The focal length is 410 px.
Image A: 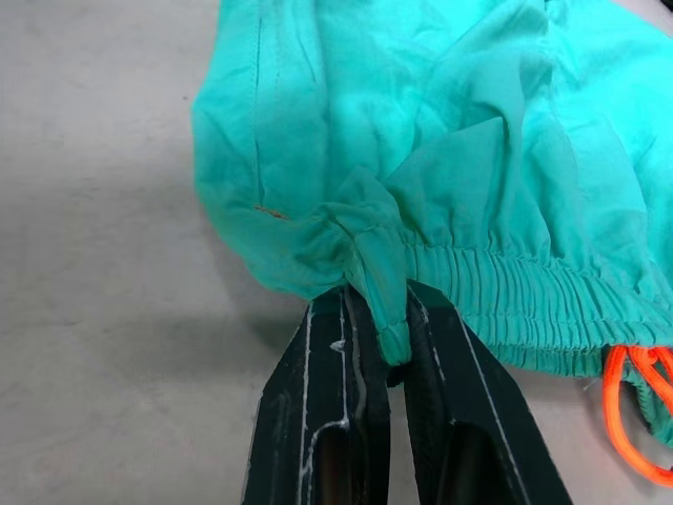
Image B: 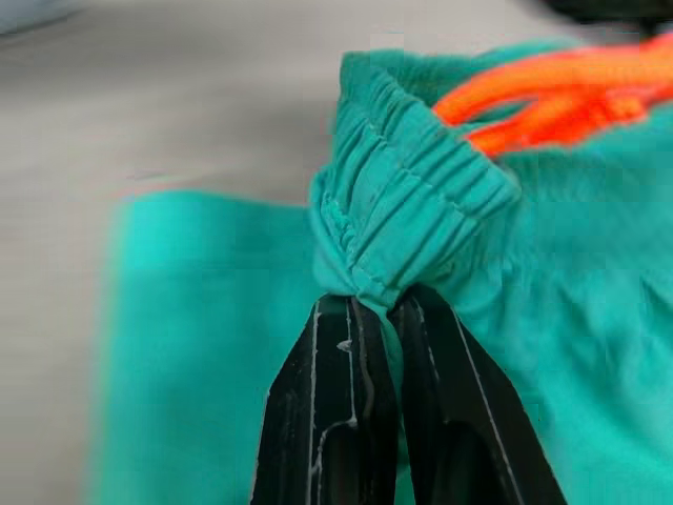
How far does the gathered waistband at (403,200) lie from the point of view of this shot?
7.5 cm.
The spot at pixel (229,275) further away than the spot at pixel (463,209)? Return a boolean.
True
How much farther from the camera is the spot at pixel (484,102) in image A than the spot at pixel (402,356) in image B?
7.2 cm.
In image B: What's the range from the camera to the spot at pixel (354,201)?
8.4 cm.
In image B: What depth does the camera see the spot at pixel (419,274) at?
7.7 cm.
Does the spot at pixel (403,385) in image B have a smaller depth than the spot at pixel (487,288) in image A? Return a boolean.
True
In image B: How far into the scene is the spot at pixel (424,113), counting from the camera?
7.6 cm.
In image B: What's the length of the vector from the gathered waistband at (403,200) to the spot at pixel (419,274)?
1.4 cm.
